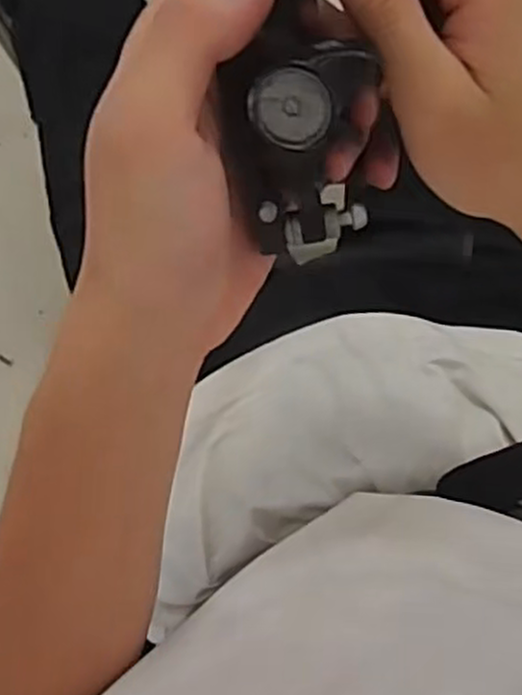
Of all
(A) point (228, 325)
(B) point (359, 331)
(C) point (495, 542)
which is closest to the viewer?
(A) point (228, 325)

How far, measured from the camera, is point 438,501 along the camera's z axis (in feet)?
1.20

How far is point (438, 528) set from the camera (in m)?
0.35

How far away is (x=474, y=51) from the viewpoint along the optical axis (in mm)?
233

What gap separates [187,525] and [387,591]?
0.15 meters

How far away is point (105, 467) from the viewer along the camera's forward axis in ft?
0.92

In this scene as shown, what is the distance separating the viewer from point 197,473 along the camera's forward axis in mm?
458

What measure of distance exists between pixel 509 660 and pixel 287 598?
0.10 metres

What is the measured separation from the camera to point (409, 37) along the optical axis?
230mm

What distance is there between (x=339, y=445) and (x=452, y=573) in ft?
0.33

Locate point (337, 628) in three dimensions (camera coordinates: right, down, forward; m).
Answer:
(0.034, 0.125, 0.325)

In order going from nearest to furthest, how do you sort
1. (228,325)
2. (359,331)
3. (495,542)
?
(228,325), (495,542), (359,331)

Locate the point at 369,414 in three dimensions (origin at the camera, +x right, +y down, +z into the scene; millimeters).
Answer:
(64, 39, 430)

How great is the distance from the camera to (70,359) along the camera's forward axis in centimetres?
25.6

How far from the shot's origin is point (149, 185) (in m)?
0.22

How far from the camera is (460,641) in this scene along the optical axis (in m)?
0.30

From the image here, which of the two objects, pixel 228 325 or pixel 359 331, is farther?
pixel 359 331

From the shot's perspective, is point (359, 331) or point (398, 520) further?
point (359, 331)

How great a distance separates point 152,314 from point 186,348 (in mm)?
27

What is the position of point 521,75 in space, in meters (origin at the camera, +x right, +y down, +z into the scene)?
(0.081, -0.083, 0.233)

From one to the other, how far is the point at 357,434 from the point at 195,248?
0.22m

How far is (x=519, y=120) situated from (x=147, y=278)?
12.6 centimetres
